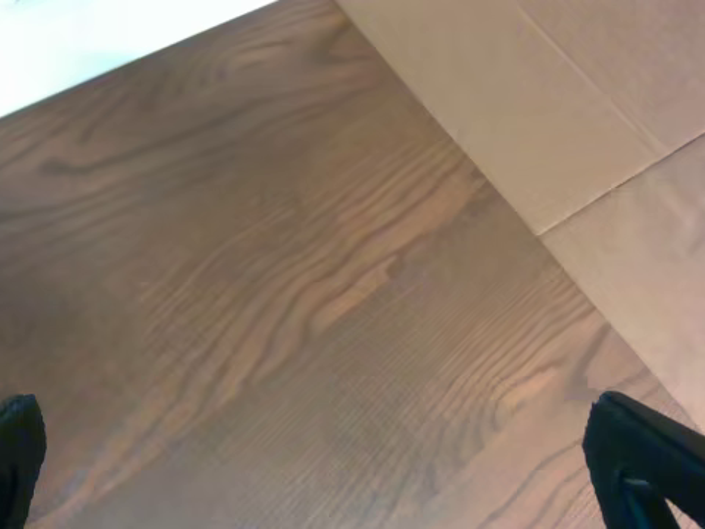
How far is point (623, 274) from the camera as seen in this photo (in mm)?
500

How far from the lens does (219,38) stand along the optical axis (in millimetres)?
534

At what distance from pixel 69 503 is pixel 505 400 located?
0.398m

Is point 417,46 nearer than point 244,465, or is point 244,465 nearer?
point 244,465

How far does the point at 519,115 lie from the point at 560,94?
49 mm

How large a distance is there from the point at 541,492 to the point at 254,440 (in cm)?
27.6

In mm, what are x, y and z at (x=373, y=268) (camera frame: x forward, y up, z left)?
(491, -4, -21)

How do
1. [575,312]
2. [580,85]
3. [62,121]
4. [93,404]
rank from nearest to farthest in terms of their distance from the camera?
[93,404] < [580,85] < [62,121] < [575,312]

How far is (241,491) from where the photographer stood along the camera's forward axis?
397 millimetres

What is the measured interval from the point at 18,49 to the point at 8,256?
18.4 cm

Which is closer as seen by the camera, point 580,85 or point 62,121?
point 580,85

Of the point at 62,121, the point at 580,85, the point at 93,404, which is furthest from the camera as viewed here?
the point at 62,121

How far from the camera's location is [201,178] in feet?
1.563

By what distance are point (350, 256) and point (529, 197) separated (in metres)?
0.211

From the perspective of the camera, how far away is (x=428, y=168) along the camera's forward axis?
1.793 ft

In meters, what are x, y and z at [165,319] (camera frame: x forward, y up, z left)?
(0.425, -0.050, 0.171)

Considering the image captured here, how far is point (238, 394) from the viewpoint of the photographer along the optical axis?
42.1cm

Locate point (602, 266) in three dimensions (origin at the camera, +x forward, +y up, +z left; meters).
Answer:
(0.510, -0.002, -0.260)

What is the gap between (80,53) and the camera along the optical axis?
1.462ft

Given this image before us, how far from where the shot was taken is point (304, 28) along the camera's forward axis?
56.8cm

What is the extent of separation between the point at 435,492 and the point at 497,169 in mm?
344

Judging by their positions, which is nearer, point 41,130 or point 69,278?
point 69,278

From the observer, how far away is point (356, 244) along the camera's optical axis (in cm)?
49.5
